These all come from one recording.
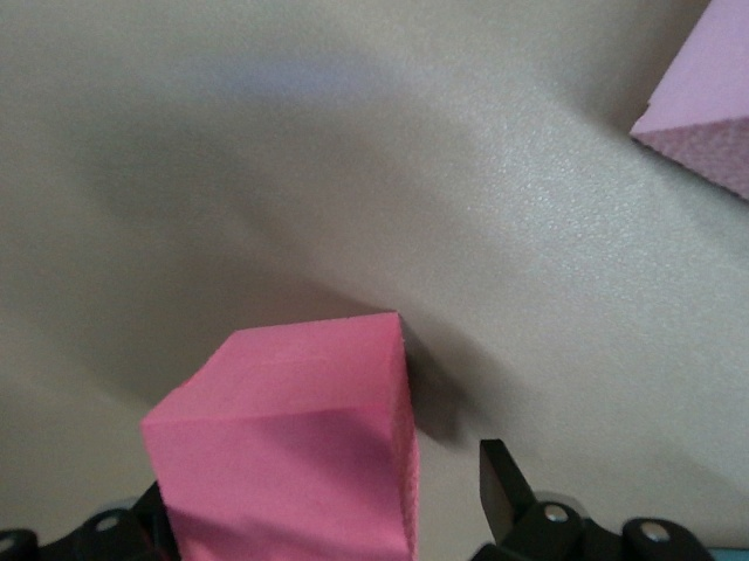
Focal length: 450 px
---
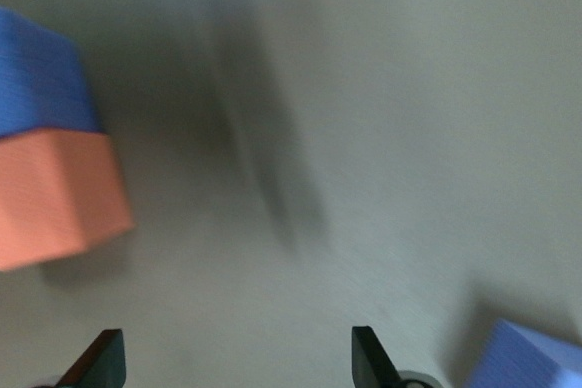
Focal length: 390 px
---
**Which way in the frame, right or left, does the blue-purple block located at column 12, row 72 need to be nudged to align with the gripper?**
Right.

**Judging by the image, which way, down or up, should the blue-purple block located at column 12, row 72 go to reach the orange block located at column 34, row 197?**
Down.

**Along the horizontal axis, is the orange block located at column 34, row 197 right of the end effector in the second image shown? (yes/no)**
No.

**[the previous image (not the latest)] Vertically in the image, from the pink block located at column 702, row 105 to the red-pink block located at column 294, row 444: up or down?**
Down.

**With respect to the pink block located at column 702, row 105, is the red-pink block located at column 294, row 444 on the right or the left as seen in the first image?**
Left.

